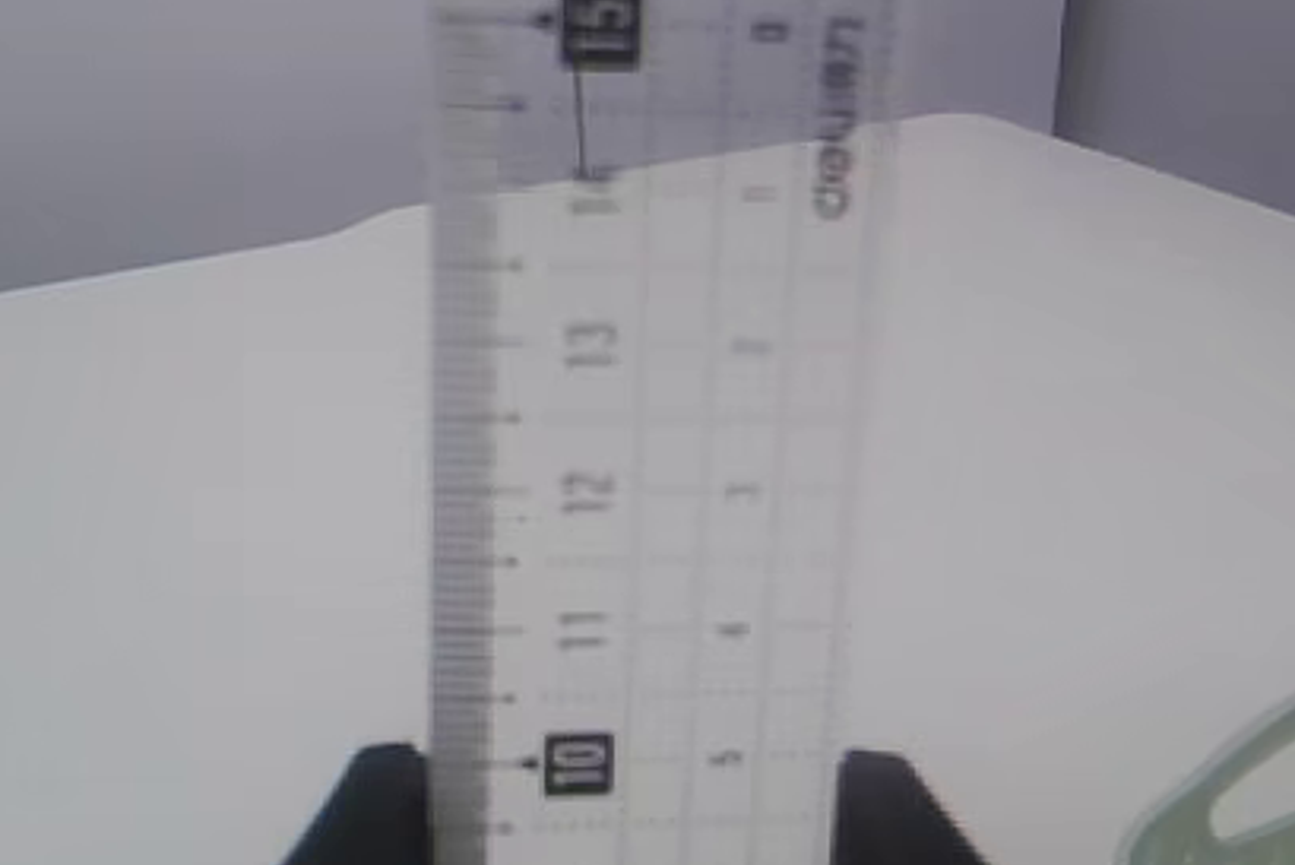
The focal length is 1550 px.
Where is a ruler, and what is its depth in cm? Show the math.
Pixel: (650, 286)
Edge pixels: (435, 601), (840, 604)
Size in pixels = √((840 − 435)² + (604 − 601)²) = 405 px
True size ≈ 2.9 cm
Distance = focal length × true size ÷ size in pixels = 1550 × 2.9 ÷ 405 = 11.1 cm
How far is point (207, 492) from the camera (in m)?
0.567
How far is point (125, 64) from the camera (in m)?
0.822
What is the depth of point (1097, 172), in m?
0.881
